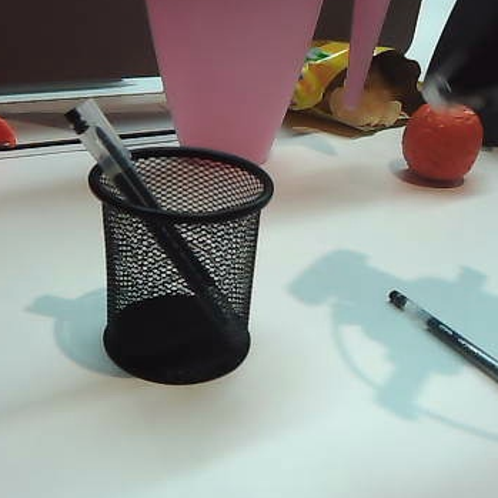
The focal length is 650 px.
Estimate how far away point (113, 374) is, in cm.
33.9
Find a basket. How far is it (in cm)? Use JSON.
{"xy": [183, 267], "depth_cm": 30.6}
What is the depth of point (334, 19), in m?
0.856
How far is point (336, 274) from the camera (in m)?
0.450
